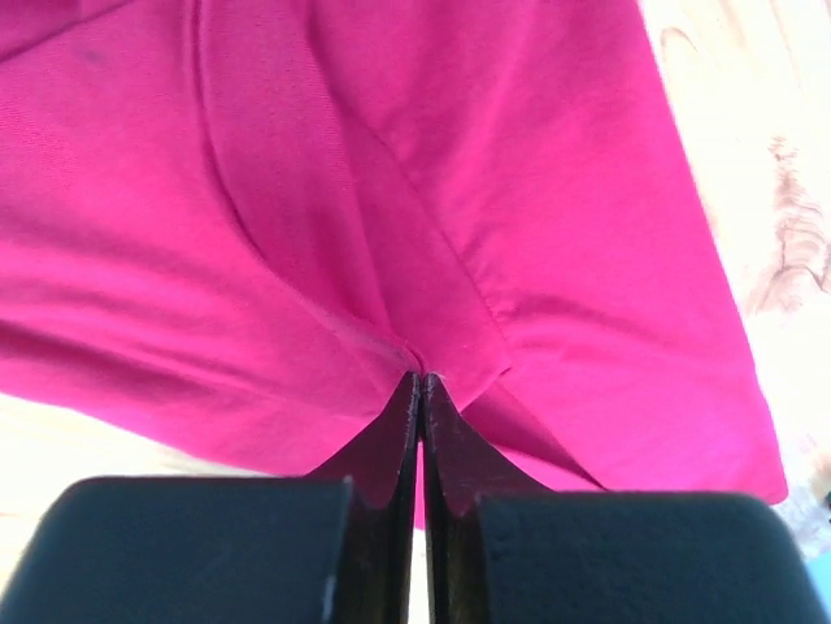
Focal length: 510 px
The red cloth located at (273, 207) on the left side of the tool?
A) Yes
B) No
Answer: A
How far does the hand have to reach forward to get level with the red cloth located at (273, 207)?
A) 2.9cm
B) 1.8cm
C) 4.9cm
D) 1.1cm
Answer: C
